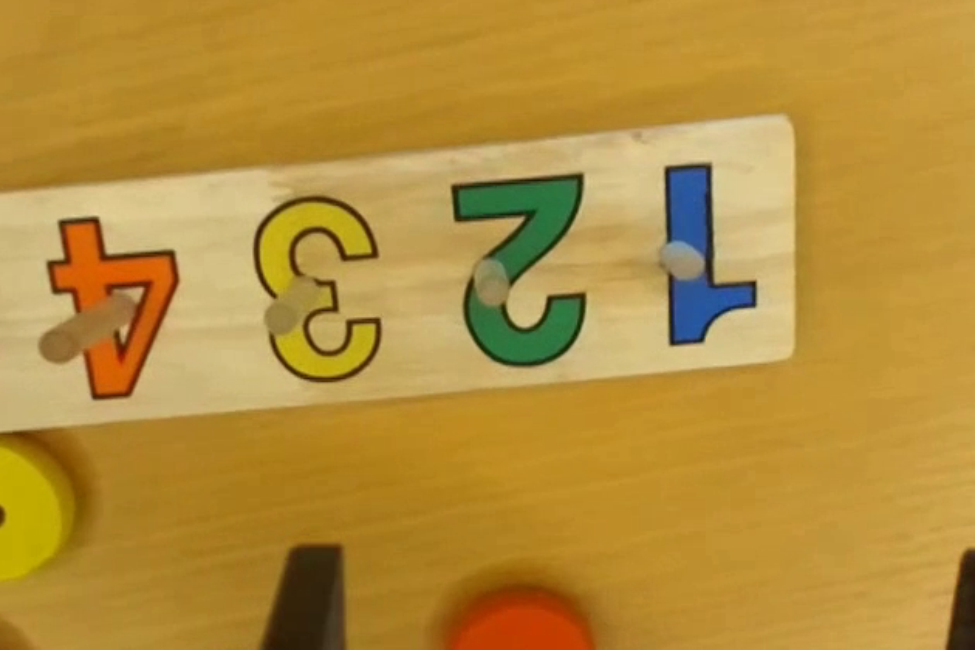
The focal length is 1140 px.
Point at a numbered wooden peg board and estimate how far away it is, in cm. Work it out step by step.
Position in the image: (567, 205)
Edges: (298, 166), (322, 403)
Span in pixels = sqrt((322 - 298)^2 + (403 - 166)^2) = 238 px
True span: about 5.3 cm
Distance from the camera = focal length * true span / span in pixels = 1140 * 5.3 / 238 = 25.4 cm
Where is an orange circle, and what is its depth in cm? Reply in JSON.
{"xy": [519, 646], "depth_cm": 27.7}
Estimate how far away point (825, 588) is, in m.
0.285
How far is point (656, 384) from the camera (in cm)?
26.9
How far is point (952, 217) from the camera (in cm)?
25.5
